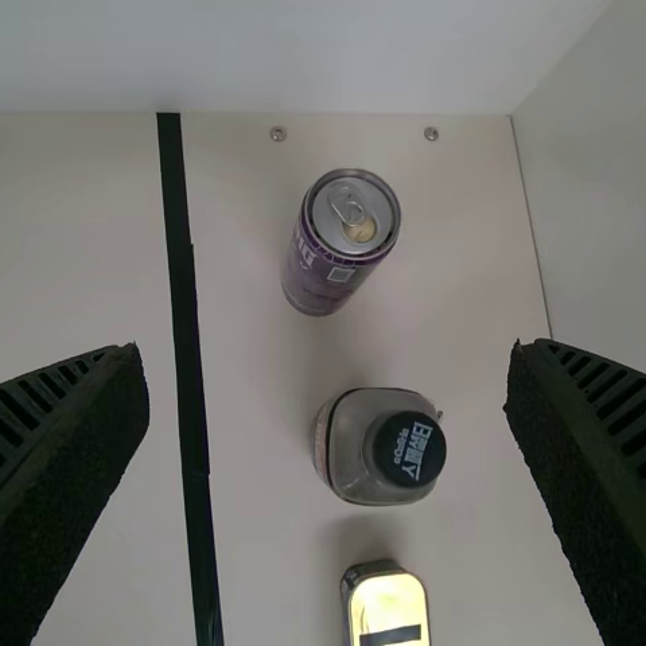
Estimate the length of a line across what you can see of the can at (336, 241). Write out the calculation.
Actual span ≈ 5.1 cm
Opposite edges: (300, 210), (370, 271)
Span in the image = √((370 - 300)² + (271 - 210)²) = 93 px
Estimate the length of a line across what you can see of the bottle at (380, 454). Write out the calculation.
Actual span ≈ 6.4 cm
Opposite edges: (380, 388), (380, 505)
Span in the image = 505 - 388 = 117 px
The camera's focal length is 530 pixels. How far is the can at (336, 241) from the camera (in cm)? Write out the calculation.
Depth = focal length · actual span / span in the image = 530 · 5.1 / 93 = 29.1 cm
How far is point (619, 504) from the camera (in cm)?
6.9
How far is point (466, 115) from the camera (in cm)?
50.0
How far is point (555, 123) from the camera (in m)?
0.449
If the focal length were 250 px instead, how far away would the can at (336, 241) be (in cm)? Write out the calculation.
Depth = focal length · actual span / span in the image = 250 · 5.1 / 93 = 13.7 cm
